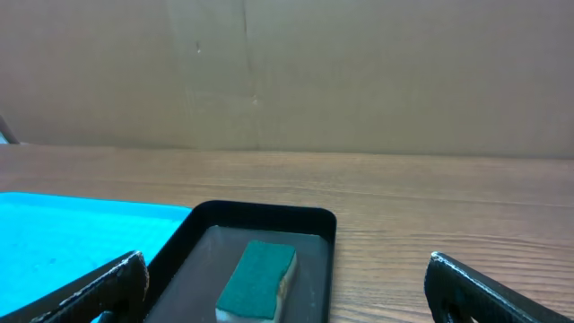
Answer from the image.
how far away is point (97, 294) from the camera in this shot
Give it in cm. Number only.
7.1
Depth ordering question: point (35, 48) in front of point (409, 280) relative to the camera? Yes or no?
No.
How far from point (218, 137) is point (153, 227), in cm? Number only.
29.9
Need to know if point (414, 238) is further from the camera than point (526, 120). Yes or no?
No.
